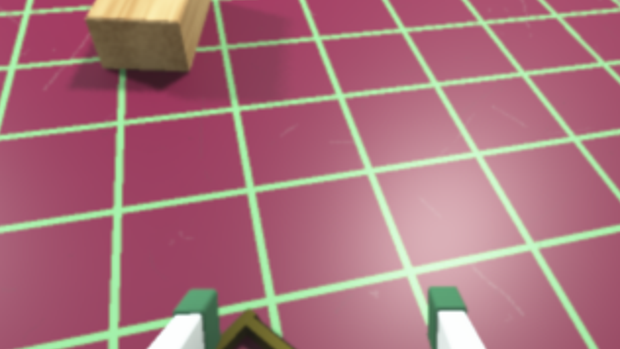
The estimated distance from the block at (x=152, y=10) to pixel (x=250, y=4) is 79 mm.
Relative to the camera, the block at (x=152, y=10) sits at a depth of 254 mm.
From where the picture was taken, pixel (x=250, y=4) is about 317 mm away.
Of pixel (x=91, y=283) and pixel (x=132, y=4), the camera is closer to pixel (x=91, y=283).
